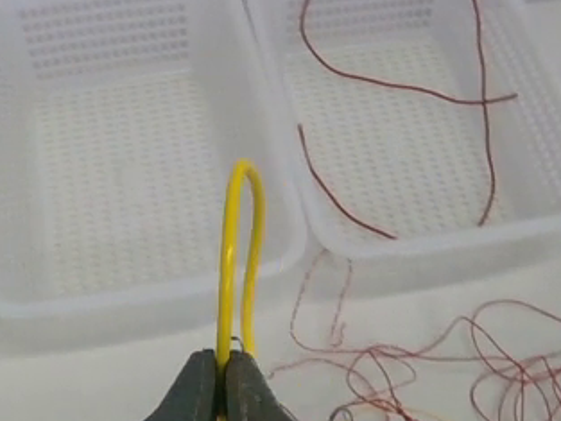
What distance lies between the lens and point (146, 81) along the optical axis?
76.9 cm

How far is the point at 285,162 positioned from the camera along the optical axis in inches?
23.53

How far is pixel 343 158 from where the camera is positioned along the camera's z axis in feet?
2.400

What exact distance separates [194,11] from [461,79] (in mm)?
296

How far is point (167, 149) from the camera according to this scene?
0.722m

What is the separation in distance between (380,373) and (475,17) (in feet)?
1.306

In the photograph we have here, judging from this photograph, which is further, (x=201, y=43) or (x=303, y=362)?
(x=201, y=43)

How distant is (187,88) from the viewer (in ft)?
2.519

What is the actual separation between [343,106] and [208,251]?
0.744 ft

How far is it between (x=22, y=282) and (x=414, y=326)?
1.159ft

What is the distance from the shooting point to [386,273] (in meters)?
0.624

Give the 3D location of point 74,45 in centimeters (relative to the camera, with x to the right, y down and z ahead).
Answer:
(-21.7, -17.0, 72.9)

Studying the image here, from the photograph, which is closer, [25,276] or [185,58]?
[25,276]

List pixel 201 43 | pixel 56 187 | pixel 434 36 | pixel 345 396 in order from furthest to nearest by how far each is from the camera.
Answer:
1. pixel 434 36
2. pixel 201 43
3. pixel 56 187
4. pixel 345 396

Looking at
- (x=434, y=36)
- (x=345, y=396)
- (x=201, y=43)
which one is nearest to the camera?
(x=345, y=396)

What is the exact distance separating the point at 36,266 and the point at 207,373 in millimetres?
554

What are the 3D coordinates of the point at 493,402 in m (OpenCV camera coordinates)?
(0.183, 0.167, 0.611)

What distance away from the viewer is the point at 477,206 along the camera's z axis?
0.711 m

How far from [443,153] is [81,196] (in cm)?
37.0

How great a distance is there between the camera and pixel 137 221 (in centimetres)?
67.3

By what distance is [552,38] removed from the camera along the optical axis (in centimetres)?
85.9

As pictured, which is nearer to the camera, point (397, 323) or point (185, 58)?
point (397, 323)

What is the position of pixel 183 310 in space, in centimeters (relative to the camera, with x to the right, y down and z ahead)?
(-8.7, 8.7, 59.5)
